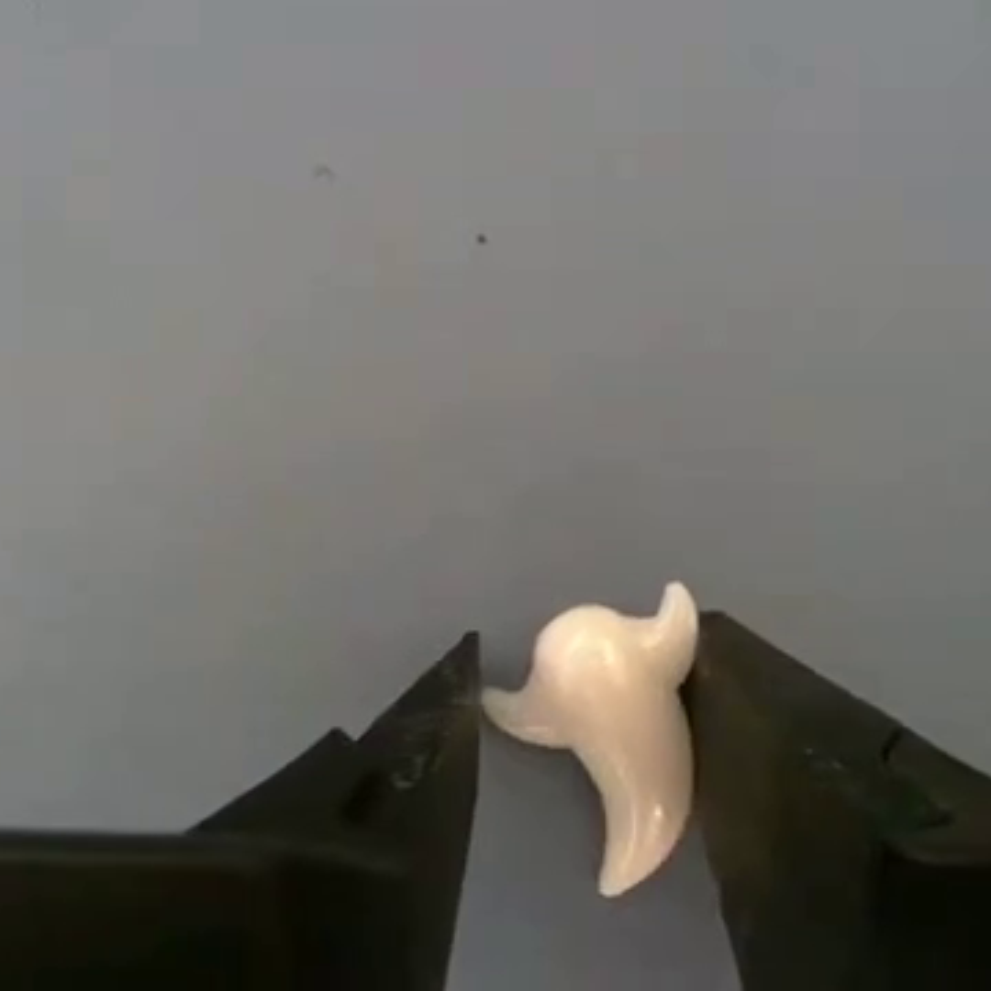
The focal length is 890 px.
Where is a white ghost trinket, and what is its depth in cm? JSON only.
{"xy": [593, 706], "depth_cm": 9.4}
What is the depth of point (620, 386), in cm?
11.3
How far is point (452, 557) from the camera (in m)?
0.108
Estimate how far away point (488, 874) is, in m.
0.099
